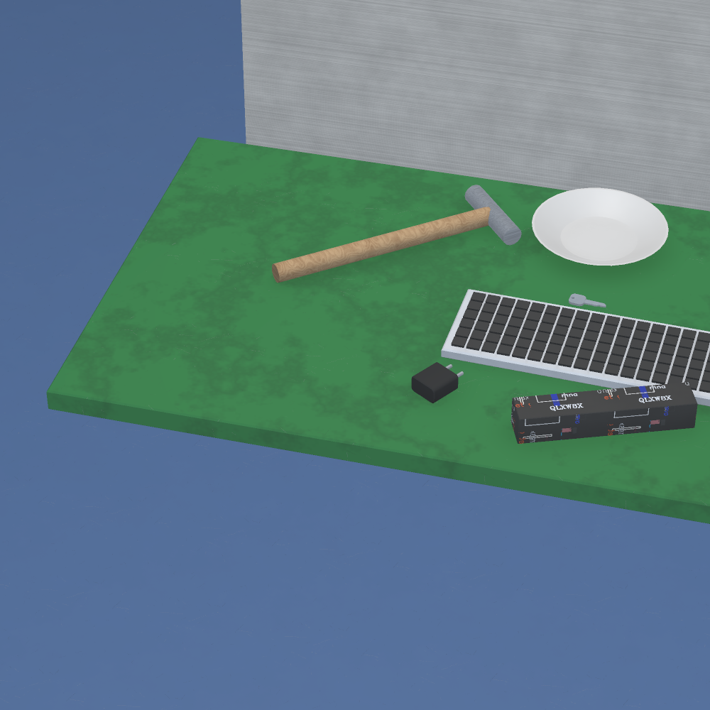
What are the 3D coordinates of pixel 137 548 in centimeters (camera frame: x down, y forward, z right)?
(30.6, 343.2, -34.4)

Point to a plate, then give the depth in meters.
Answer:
[600,226], 2.862 meters

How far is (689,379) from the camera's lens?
2590 mm

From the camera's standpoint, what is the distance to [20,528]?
3.468m

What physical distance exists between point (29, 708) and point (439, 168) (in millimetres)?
1003

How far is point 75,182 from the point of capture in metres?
4.246

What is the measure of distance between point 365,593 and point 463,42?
860 mm

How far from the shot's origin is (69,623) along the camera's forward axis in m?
3.301

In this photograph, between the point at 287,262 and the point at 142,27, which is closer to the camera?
the point at 287,262

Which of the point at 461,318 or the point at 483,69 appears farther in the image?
the point at 483,69

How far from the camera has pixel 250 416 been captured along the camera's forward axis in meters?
2.563

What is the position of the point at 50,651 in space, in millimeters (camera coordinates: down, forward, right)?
(444, 3256, -456)

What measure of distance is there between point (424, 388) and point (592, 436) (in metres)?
0.207

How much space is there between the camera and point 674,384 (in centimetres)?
254.9

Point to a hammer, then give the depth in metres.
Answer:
[406, 238], 2.813 metres

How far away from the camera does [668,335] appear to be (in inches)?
104.73

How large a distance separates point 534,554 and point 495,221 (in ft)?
2.507

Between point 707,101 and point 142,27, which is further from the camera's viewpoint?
point 142,27

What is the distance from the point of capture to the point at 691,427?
2.544 meters
